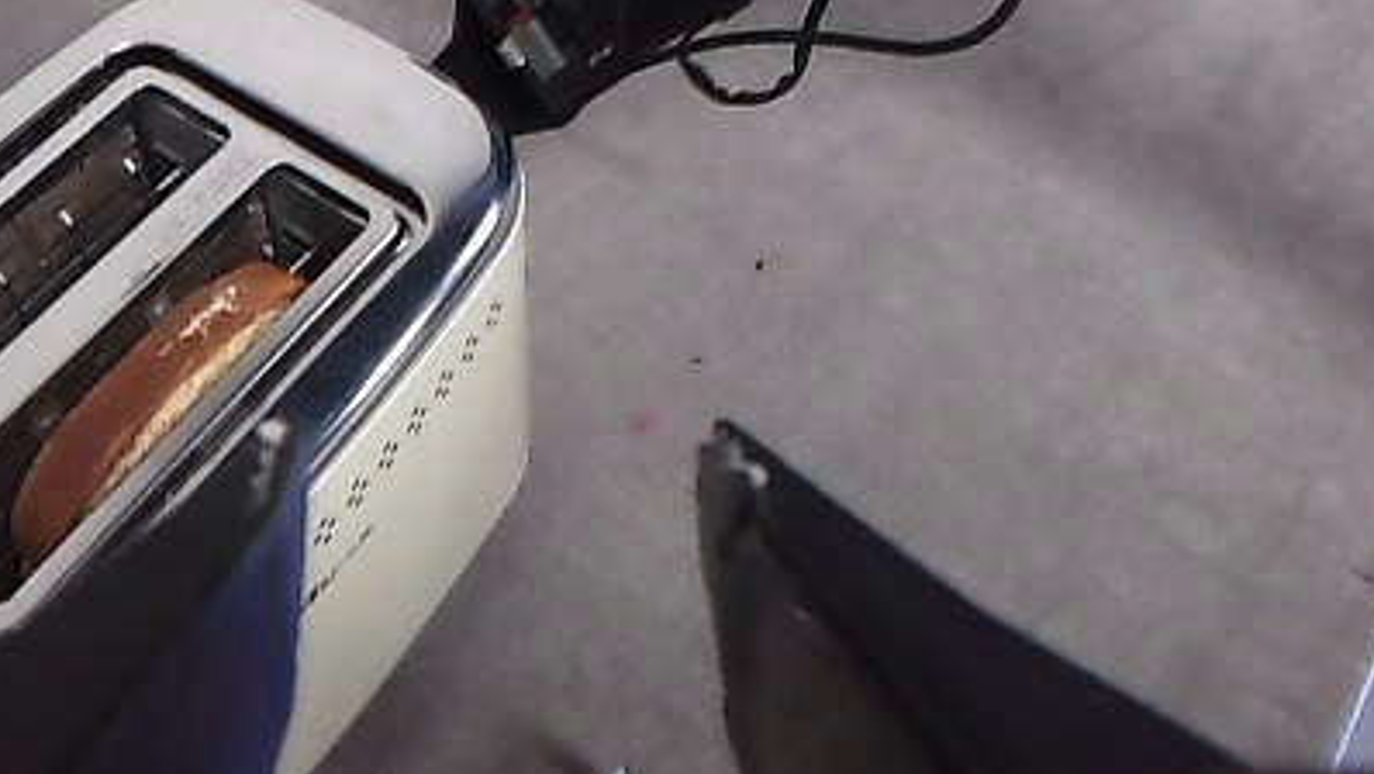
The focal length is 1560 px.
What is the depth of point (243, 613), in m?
0.105
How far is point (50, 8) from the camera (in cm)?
74.6
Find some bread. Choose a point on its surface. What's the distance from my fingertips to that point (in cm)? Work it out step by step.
Where the fingertips would meet: pixel (505, 477), depth: about 13.3 cm
Bread: pixel (215, 323), depth: about 41.8 cm
Ahead = object depth - fingertip depth = 41.8 - 13.3 = 28.5 cm
Right of the fingertips: about -7.7 cm
Down from the fingertips: about 1.6 cm
Straight-line distance = sqrt(ahead^2 + right^2 + down^2) = sqrt(28.5^2 + (-7.7)^2 + 1.6^2) = 29.6 cm
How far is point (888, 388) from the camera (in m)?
0.607
